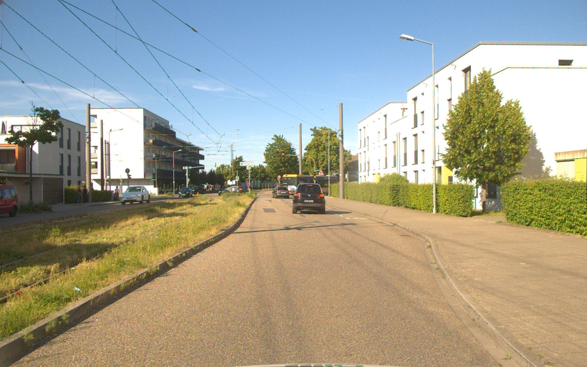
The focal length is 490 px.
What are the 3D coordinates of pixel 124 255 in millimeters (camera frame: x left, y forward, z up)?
(3192, 9072, -1307)

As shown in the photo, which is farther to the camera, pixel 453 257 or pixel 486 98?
pixel 486 98

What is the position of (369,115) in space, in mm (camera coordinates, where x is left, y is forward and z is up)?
(-8238, 56834, 7104)

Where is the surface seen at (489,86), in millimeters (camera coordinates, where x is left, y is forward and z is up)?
(-8925, 23119, 4187)

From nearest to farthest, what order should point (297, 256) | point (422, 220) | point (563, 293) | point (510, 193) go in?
point (563, 293), point (297, 256), point (510, 193), point (422, 220)

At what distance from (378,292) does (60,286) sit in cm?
452

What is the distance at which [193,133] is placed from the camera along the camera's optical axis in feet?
174

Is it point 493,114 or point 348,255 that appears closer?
point 348,255

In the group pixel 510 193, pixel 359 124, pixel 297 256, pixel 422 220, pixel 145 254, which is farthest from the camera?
pixel 359 124

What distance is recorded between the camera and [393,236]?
50.8 ft

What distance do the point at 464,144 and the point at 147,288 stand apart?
1846cm

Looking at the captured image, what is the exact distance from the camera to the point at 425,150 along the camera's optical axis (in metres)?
37.9

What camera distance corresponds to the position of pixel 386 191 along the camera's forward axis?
3522cm

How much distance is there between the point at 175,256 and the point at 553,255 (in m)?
7.39

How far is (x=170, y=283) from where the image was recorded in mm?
7568

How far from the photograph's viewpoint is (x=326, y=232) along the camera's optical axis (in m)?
16.5

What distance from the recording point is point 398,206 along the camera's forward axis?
3206 cm

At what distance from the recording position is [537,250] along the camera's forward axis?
10.4 metres

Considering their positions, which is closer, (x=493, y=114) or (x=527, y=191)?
(x=527, y=191)

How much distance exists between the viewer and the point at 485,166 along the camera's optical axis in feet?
76.6

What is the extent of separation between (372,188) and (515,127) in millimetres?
18151

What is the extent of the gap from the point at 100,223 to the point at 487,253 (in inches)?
627

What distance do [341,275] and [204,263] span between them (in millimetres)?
2749
